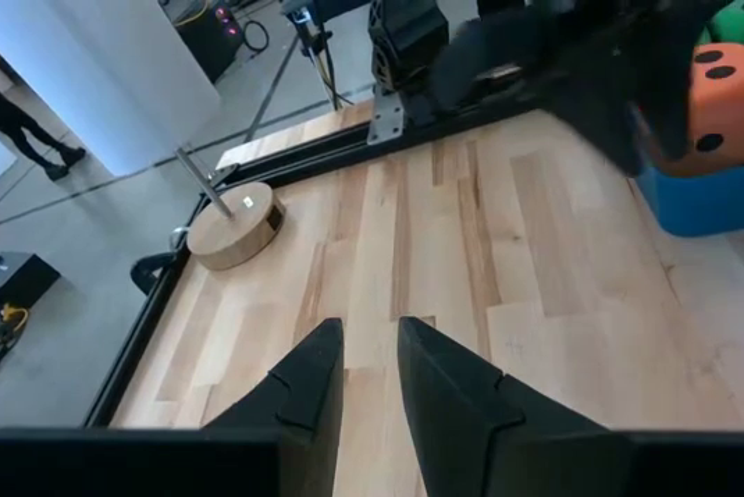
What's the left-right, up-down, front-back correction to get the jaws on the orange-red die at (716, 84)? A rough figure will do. Go 27 centimetres right, 6 centimetres up and 26 centimetres forward.
